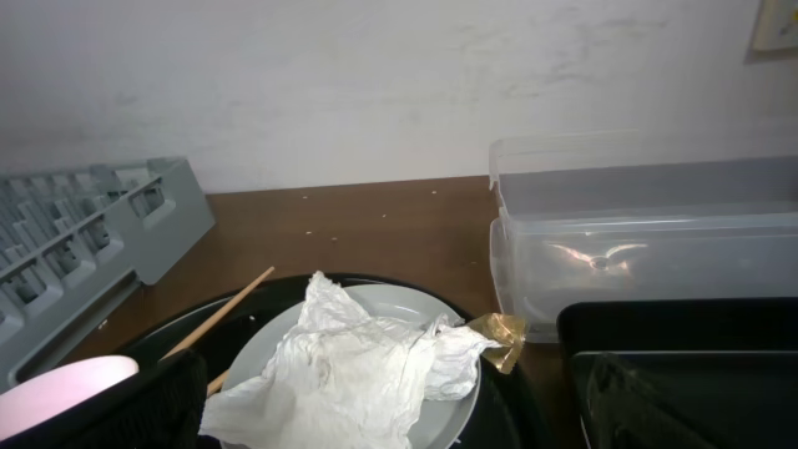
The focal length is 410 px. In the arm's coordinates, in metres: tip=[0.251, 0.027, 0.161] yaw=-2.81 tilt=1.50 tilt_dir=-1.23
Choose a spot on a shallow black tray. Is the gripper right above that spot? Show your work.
Shallow black tray: pixel (505, 425)
Where the gripper would land: below the image
Error right in the image: about 0.048 m
Error up in the image: about 0.099 m
Image right, in the arm's axes = (cos(yaw), sin(yaw)) = (cos(-2.81), sin(-2.81)) = (-0.946, -0.326)
Image up, in the arm's axes = (-sin(yaw), cos(yaw)) = (0.326, -0.946)
Move = error right * image right + error up * image up = 0.048 * (-0.946, -0.326) + 0.099 * (0.326, -0.946) = (-0.013, -0.109) m
Target = tip + move = (0.251, 0.027) + (-0.013, -0.109) = (0.238, -0.082) m
Length of the move = sqrt((-0.013)^2 + (-0.109)^2) = 0.110 m
Lined up (within 0.02 m)? 0.110 >= 0.02, so no
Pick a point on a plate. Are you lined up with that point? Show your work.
Plate: pixel (392, 301)
Where the gripper would land: below the image
Error right in the image: about -0.025 m
Error up in the image: about 0.219 m
Image right, in the arm's axes = (cos(yaw), sin(yaw)) = (cos(-2.81), sin(-2.81)) = (-0.946, -0.326)
Image up, in the arm's axes = (-sin(yaw), cos(yaw)) = (0.326, -0.946)
Move = error right * image right + error up * image up = -0.025 * (-0.946, -0.326) + 0.219 * (0.326, -0.946) = (0.095, -0.199) m
Target = tip + move = (0.251, 0.027) + (0.095, -0.199) = (0.346, -0.172) m
Length of the move = sqrt(0.095^2 + (-0.199)^2) = 0.221 m
Lined up (within 0.02 m)? 0.221 >= 0.02, so no
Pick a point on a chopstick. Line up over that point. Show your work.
Chopstick: pixel (233, 301)
Where the gripper would land: below the image
Error right in the image: about -0.174 m
Error up in the image: about 0.231 m
Image right, in the arm's axes = (cos(yaw), sin(yaw)) = (cos(-2.81), sin(-2.81)) = (-0.946, -0.326)
Image up, in the arm's axes = (-sin(yaw), cos(yaw)) = (0.326, -0.946)
Move = error right * image right + error up * image up = -0.174 * (-0.946, -0.326) + 0.231 * (0.326, -0.946) = (0.240, -0.162) m
Target = tip + move = (0.251, 0.027) + (0.240, -0.162) = (0.491, -0.135) m
Length of the move = sqrt(0.240^2 + (-0.162)^2) = 0.290 m
Already lined up (within 0.02 m)? 0.290 >= 0.02, so no
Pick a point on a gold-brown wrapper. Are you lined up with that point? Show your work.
Gold-brown wrapper: pixel (503, 328)
Where the gripper would land: below the image
Error right in the image: about 0.056 m
Error up in the image: about 0.141 m
Image right, in the arm's axes = (cos(yaw), sin(yaw)) = (cos(-2.81), sin(-2.81)) = (-0.946, -0.326)
Image up, in the arm's axes = (-sin(yaw), cos(yaw)) = (0.326, -0.946)
Move = error right * image right + error up * image up = 0.056 * (-0.946, -0.326) + 0.141 * (0.326, -0.946) = (-0.007, -0.152) m
Target = tip + move = (0.251, 0.027) + (-0.007, -0.152) = (0.244, -0.125) m
Length of the move = sqrt((-0.007)^2 + (-0.152)^2) = 0.152 m
Lined up (within 0.02 m)? 0.152 >= 0.02, so no
